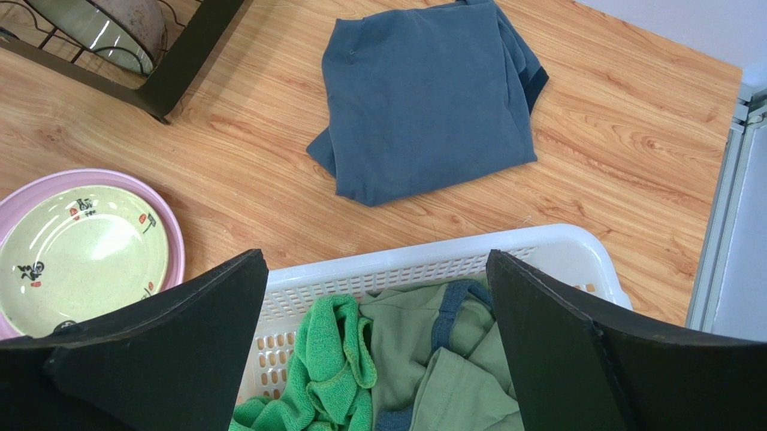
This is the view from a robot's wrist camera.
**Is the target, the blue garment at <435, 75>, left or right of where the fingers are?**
Right.

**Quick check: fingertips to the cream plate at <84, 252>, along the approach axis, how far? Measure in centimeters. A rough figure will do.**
About 13cm.

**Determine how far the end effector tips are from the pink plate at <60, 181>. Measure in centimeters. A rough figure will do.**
About 38cm.

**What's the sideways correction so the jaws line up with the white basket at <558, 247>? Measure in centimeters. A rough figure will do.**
15cm to the right.

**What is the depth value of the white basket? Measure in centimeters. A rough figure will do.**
About 31cm.

